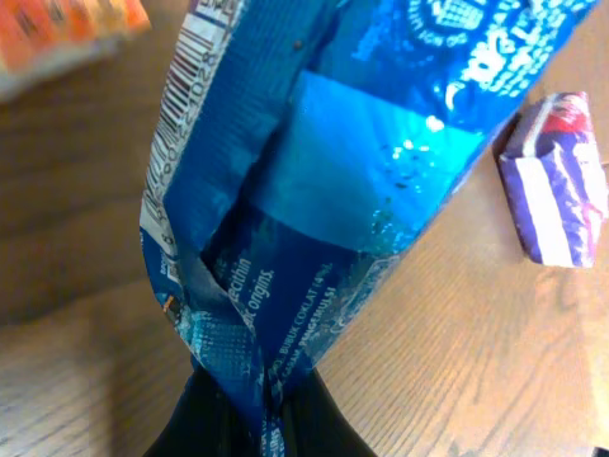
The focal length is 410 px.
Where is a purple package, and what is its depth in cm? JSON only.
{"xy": [551, 169], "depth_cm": 36.0}
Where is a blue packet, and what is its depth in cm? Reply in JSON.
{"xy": [340, 100], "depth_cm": 5.3}
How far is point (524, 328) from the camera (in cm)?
41.1
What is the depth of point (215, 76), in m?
0.062
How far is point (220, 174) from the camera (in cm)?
6.5
